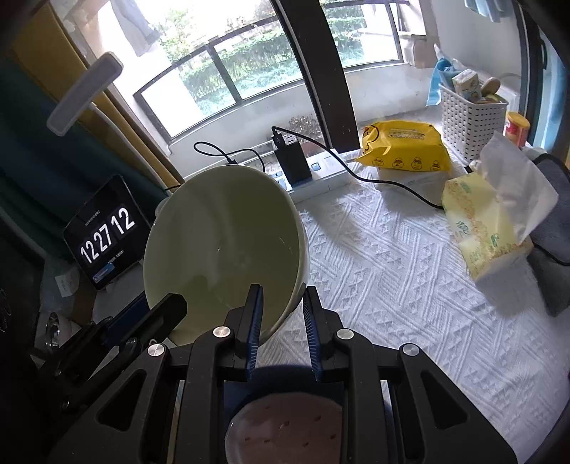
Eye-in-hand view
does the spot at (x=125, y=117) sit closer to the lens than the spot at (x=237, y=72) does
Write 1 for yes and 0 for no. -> 1
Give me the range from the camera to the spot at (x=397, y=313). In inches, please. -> 7.8 inches.
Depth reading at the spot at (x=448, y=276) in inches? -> 7.5 inches.
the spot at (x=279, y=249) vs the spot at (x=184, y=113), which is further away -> The spot at (x=184, y=113).
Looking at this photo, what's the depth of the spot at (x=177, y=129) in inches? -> 66.9 inches.
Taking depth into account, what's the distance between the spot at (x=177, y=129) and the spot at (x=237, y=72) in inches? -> 29.9 inches.
